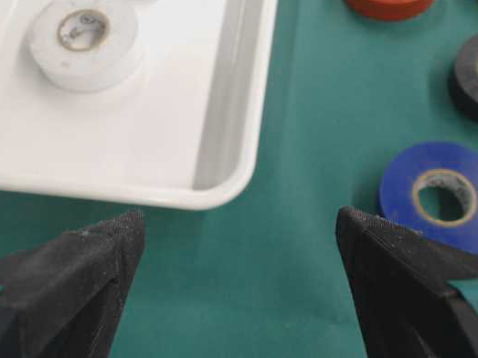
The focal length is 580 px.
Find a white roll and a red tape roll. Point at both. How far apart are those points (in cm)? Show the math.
White roll: at (84, 36), depth ≈ 40.3 cm
Red tape roll: at (377, 2), depth ≈ 39.9 cm
Gap in the image plane ≈ 20.3 cm
Depth gap = 40.3 - 39.9 = 0.4 cm
Straight-line distance = sqrt(gap in the image plane^2 + depth gap^2) = sqrt(20.3^2 + 0.4^2) = 20.3 cm
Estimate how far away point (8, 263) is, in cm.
11.2
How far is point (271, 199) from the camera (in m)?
0.362
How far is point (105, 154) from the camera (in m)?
0.380
